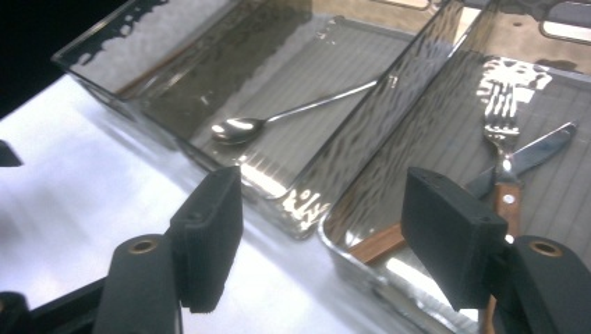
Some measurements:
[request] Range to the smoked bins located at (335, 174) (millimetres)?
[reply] about 214 millimetres
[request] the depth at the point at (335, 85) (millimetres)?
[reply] about 314 millimetres
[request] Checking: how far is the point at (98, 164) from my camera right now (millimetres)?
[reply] about 326 millimetres
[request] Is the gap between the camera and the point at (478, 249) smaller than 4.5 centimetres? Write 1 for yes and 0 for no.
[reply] 0
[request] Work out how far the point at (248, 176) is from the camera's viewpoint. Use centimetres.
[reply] about 27.5 centimetres
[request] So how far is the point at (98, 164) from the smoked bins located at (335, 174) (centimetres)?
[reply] about 26.6 centimetres
